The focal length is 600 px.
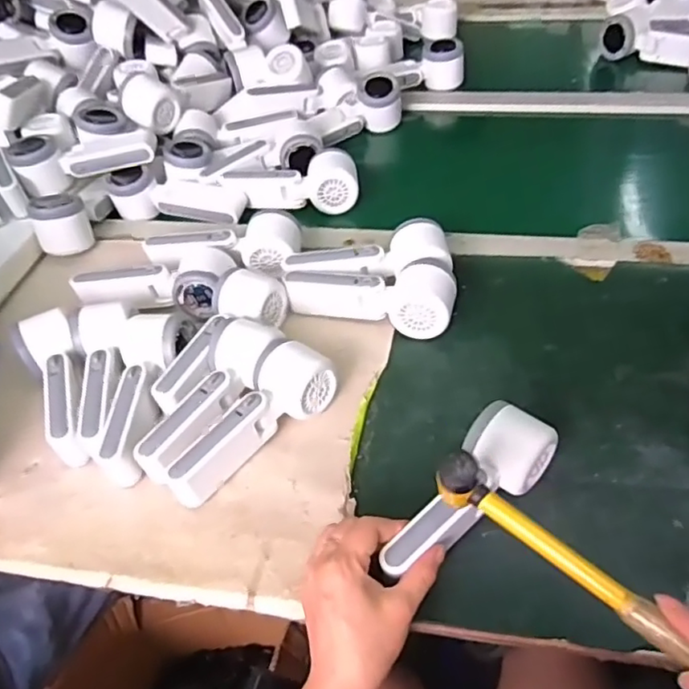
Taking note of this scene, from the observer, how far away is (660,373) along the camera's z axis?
0.527 meters

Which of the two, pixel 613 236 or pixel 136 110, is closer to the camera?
pixel 613 236

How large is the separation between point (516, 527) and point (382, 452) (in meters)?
0.178

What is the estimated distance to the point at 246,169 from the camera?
806mm

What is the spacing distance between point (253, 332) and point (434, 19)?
79.9 centimetres

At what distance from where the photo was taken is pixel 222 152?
0.843m

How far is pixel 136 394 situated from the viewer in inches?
20.49

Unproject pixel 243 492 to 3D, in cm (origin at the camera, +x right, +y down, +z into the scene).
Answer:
(-8.2, 12.3, 48.3)

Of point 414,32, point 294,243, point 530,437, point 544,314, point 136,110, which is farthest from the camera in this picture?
point 414,32

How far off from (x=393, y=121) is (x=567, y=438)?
0.565 m

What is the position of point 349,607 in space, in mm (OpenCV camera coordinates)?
(3, 164, 354)

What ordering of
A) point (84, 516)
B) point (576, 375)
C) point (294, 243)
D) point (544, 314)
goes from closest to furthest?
point (84, 516), point (576, 375), point (544, 314), point (294, 243)

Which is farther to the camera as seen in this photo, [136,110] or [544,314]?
[136,110]

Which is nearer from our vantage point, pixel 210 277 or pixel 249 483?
pixel 249 483

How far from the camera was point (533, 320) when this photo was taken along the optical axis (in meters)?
0.596

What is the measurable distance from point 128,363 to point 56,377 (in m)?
0.060

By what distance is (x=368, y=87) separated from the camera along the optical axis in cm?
87.7

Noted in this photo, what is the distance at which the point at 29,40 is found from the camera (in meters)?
0.900

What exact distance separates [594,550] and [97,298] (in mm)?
536

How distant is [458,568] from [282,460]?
0.171m

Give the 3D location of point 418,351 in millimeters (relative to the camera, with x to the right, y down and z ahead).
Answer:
(72, 9, 580)

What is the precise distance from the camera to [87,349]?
1.877 ft

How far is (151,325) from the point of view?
1.913 feet
